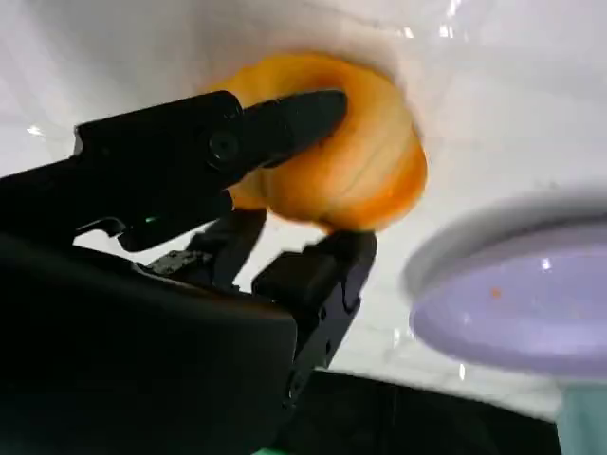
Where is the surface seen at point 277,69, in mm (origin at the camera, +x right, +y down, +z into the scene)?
(-9, -56, 128)

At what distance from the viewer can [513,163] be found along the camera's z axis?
0.540 ft

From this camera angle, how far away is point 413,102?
149 millimetres

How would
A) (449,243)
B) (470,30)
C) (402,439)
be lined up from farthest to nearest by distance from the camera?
1. (402,439)
2. (449,243)
3. (470,30)

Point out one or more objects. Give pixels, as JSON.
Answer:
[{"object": "bread", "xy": [365, 171]}]

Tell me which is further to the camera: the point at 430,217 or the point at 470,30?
the point at 430,217

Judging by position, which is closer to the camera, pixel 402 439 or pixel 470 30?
pixel 470 30

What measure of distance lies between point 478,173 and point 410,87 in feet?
0.191

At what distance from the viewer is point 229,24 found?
13.4 cm

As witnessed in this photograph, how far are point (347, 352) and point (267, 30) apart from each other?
0.387m

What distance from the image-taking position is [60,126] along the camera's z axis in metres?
0.188

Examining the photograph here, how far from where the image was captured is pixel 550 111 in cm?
14.1

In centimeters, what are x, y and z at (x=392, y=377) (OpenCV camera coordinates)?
(12.3, 20.5, 51.6)

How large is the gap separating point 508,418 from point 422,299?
0.637 m

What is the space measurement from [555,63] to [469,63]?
0.028 m

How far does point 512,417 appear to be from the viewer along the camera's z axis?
69.7cm

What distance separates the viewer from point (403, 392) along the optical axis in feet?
2.321

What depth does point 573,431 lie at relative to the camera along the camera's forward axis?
1.218 feet
